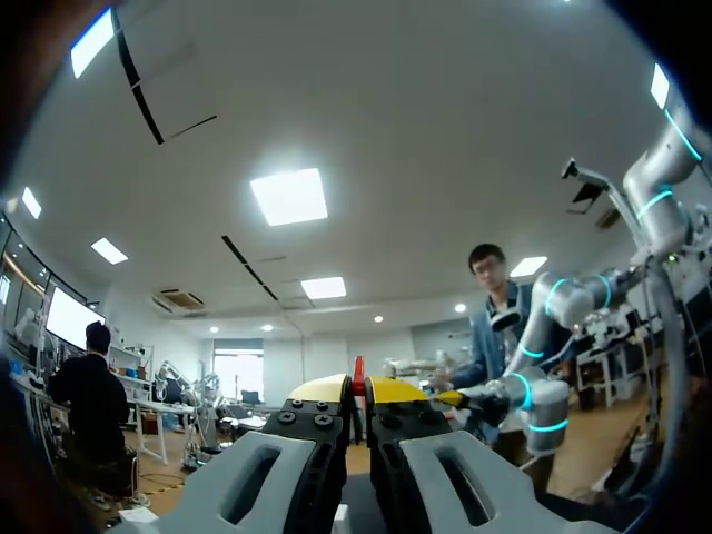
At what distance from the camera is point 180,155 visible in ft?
4.119

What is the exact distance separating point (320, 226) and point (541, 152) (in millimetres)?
2380

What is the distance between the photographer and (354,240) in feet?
8.547

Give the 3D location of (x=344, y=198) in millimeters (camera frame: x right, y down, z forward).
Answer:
(-152, -687, 2034)

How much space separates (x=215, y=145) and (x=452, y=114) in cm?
174.7

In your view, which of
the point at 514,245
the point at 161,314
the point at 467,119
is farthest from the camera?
the point at 161,314

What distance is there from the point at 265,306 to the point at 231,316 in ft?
2.827

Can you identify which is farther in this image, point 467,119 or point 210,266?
point 210,266

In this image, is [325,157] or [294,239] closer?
[325,157]

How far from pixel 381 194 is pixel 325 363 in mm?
4161

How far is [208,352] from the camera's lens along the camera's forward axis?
511.5cm

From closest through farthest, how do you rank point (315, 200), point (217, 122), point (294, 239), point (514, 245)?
point (217, 122), point (315, 200), point (294, 239), point (514, 245)

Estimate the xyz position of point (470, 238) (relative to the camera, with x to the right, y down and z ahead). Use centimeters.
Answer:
(140.6, -47.4, 280.2)

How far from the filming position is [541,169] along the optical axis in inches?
68.22

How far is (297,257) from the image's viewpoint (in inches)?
107.93

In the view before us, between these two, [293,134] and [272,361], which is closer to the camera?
[293,134]

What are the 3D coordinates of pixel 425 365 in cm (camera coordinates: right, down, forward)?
(57.3, 80.7, 194.6)

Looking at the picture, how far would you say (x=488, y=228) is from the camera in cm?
263.2

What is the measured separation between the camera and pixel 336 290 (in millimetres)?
3536

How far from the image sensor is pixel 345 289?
3638 mm

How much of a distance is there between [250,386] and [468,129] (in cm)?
620.6

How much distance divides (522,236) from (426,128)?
238.0 centimetres

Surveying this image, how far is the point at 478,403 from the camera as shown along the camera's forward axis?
36.7cm
